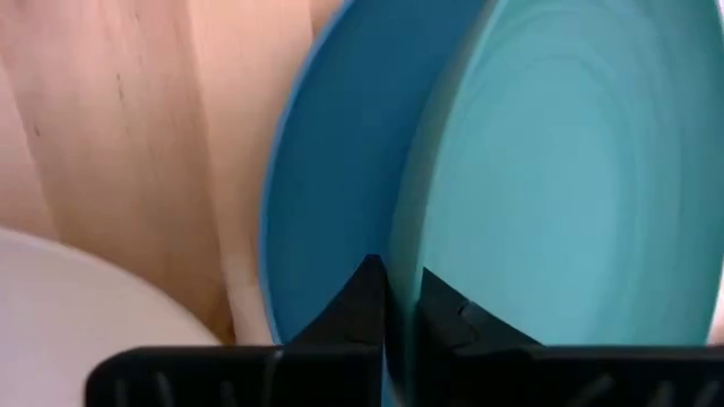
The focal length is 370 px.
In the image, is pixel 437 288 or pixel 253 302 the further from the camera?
pixel 253 302

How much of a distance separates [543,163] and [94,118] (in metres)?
0.16

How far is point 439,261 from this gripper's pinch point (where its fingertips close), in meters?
0.02

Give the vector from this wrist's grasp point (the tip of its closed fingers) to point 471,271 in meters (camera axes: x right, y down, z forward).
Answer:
(0.031, 0.007, 0.029)

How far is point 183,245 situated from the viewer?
0.13 meters

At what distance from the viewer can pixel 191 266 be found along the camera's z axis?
13.6 cm

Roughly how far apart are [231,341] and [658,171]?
0.660 ft

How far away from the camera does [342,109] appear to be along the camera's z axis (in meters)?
0.14

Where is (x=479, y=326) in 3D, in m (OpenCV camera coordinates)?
(0.021, 0.021, 0.065)

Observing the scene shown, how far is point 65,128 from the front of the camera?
11.3 centimetres

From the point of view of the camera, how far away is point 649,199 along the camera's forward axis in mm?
167

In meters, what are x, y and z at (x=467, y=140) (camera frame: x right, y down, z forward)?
(0.037, -0.022, 0.126)

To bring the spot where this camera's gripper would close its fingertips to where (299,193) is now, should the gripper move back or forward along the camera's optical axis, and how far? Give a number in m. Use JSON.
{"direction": "forward", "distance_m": 0.028}

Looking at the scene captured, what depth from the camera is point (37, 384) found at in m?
0.12

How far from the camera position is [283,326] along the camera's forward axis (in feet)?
0.47

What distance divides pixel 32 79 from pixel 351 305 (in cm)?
11.7

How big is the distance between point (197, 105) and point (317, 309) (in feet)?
0.29

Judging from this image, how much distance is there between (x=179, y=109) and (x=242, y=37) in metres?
0.03

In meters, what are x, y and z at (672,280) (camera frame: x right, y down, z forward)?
(0.150, 0.037, 0.174)

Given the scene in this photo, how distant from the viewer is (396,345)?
3.26 inches

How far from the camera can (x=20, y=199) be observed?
112 mm

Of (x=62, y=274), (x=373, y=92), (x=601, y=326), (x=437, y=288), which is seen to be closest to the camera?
(x=437, y=288)

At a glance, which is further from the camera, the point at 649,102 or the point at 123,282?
the point at 649,102

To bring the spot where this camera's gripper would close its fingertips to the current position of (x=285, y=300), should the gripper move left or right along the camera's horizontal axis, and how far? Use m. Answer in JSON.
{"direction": "left", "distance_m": 0.040}

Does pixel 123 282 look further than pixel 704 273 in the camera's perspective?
No

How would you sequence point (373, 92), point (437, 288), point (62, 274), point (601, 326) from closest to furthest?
point (437, 288)
point (62, 274)
point (373, 92)
point (601, 326)

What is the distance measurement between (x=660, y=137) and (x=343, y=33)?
0.14 metres
